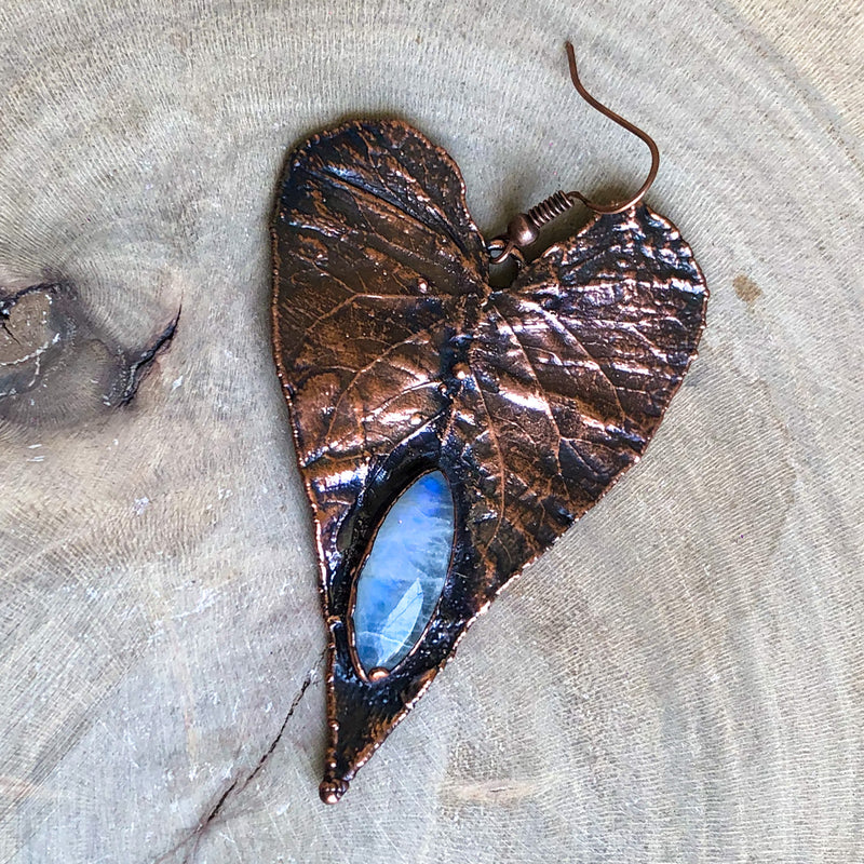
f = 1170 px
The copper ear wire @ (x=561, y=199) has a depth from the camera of 4.5 in.
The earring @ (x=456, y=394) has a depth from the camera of 4.5 in.
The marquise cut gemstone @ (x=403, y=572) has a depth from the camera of 4.3 in.
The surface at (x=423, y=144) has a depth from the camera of 4.5 in.
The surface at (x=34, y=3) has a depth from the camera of 4.2 in.
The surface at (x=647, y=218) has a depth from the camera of 4.6 in.
